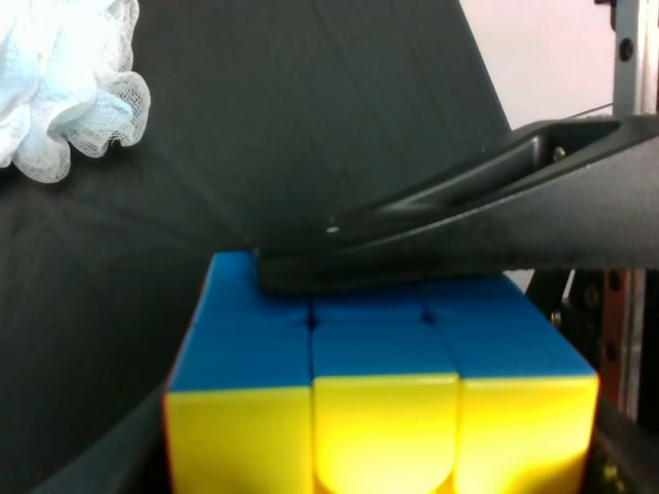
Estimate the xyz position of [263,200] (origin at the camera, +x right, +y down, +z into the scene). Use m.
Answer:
(-0.045, -0.029, 0.425)

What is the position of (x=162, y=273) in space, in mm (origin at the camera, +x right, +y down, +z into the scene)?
(-96, 17, 359)

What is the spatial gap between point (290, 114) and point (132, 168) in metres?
0.143

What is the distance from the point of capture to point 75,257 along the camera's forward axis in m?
0.324

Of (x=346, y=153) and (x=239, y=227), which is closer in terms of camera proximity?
(x=239, y=227)

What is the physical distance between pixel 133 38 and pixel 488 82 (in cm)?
45.6

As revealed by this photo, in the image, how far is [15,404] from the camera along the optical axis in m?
0.291

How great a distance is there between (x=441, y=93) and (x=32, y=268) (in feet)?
1.446

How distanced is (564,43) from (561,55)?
13mm

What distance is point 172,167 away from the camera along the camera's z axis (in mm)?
377

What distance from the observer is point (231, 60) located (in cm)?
42.7

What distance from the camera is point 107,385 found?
0.324 meters

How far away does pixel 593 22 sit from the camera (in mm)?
693

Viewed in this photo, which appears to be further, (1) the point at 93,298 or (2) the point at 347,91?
(2) the point at 347,91

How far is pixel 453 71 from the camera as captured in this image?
25.71 inches

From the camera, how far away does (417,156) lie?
575 millimetres

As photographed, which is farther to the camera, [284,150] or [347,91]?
[347,91]

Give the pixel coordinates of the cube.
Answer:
[381, 400]
